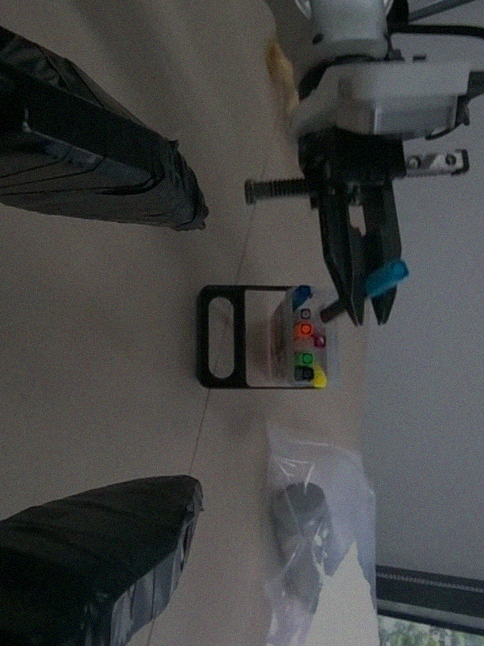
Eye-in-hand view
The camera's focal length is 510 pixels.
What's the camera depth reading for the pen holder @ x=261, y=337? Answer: 0.42 m
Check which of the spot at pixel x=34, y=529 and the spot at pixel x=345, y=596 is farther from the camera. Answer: The spot at pixel x=345, y=596
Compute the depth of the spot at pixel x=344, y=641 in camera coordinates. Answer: 0.44 m
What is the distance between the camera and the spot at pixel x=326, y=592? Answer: 0.42 m
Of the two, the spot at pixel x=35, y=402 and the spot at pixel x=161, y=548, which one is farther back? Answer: The spot at pixel x=35, y=402
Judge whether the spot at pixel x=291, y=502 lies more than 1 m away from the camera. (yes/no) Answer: No
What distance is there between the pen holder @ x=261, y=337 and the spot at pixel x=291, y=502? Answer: 0.15 m
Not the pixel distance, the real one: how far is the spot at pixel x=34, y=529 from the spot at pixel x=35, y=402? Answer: 0.19 m
